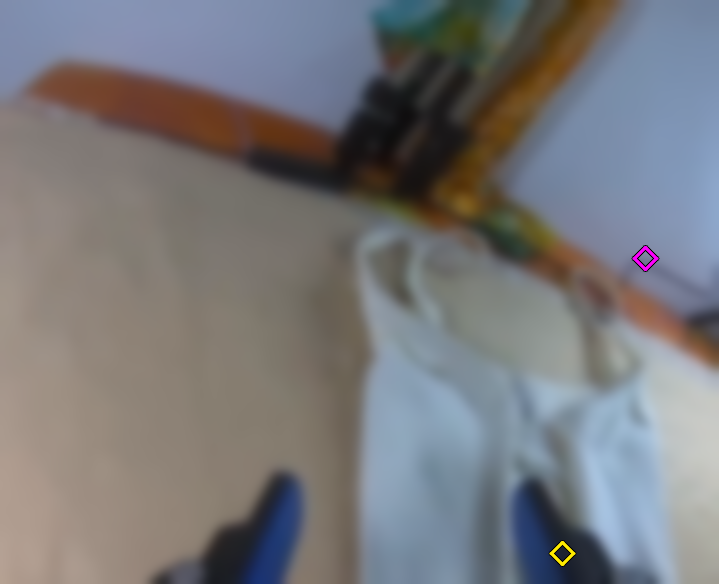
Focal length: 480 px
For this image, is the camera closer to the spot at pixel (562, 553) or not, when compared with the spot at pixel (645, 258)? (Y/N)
Y
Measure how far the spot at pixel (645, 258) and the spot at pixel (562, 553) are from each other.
The spot at pixel (645, 258) and the spot at pixel (562, 553) are 464 millimetres apart.
